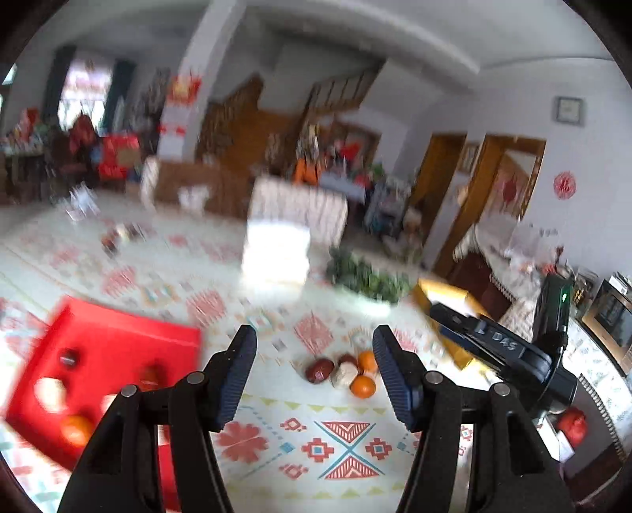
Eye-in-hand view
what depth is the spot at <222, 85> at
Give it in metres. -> 3.54 meters
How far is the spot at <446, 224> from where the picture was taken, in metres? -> 2.85 meters
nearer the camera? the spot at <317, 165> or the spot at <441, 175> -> the spot at <317, 165>
